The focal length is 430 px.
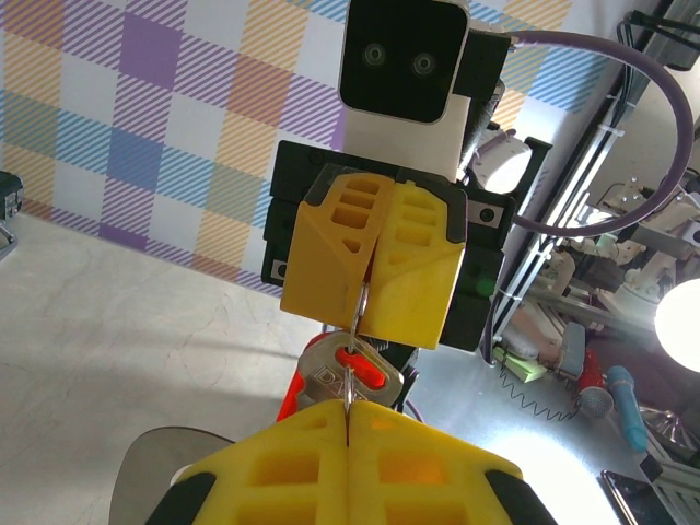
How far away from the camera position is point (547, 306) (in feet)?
3.785

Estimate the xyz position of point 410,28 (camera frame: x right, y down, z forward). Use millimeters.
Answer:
(23, -81, 146)

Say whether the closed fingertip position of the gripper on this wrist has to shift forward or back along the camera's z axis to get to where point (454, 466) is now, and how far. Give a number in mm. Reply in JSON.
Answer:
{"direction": "back", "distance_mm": 28}

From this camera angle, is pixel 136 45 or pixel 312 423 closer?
pixel 312 423

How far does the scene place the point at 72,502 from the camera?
344 millimetres

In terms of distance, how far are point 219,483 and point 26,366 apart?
49.4 cm

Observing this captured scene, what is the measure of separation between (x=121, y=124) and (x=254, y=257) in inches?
12.23

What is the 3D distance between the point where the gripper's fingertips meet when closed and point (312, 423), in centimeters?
1.5

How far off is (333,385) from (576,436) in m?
0.699

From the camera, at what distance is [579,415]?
0.709m

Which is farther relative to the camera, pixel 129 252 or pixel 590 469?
pixel 129 252

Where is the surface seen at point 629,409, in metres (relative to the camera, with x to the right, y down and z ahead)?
(0.492, 0.251, 0.732)

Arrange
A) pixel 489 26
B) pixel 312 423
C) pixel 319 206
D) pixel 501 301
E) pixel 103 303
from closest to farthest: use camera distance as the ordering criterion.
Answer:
pixel 312 423 → pixel 319 206 → pixel 489 26 → pixel 103 303 → pixel 501 301

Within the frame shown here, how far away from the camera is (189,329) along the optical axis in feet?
1.894

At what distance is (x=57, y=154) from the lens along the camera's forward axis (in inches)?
28.76

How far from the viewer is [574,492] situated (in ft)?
1.801

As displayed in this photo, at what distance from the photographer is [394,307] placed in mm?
109

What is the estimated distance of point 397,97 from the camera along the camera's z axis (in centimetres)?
15.9

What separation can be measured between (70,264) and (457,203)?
0.638 meters

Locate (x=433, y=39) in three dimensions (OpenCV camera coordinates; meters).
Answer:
(0.031, -0.077, 0.147)

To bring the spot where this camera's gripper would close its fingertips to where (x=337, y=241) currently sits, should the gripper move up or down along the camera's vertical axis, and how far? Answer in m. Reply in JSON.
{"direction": "up", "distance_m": 0.041}

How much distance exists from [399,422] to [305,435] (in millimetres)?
18

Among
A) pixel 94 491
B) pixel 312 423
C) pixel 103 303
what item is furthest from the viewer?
pixel 103 303

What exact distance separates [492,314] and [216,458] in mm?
768

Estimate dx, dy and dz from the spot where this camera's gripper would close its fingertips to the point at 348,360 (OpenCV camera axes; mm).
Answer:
(0, -11, 13)

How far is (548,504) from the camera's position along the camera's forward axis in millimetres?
514

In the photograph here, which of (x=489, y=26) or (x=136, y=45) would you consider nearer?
(x=489, y=26)
